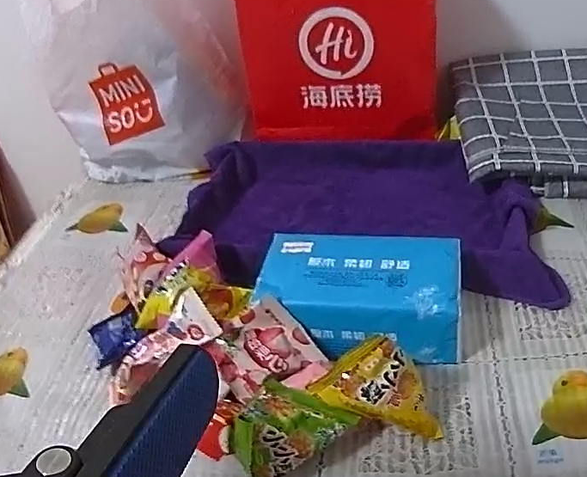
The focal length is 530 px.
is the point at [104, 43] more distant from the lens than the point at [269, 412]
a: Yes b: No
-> a
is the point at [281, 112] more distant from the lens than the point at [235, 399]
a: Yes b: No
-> a
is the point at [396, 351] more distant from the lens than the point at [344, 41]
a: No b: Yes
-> a
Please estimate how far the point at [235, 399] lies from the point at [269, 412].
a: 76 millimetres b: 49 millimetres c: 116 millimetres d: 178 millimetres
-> a
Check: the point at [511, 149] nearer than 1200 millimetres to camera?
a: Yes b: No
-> a
